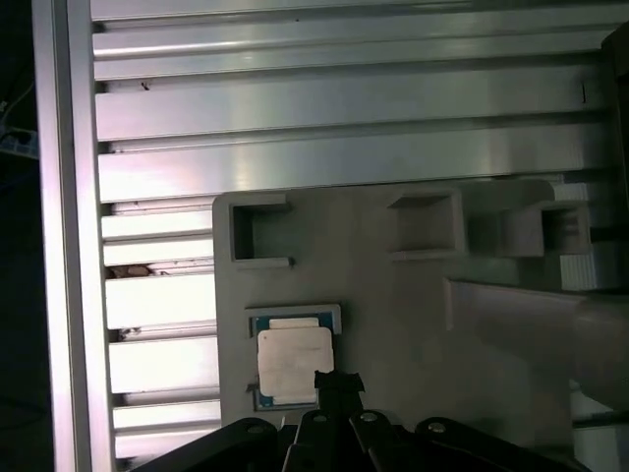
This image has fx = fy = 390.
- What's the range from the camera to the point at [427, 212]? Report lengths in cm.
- around 24.3 cm
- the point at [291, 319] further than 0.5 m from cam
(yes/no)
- no
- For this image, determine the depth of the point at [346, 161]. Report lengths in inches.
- around 9.8 in
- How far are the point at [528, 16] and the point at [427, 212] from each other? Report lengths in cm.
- around 15.2 cm
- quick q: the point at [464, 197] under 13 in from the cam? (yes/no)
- yes
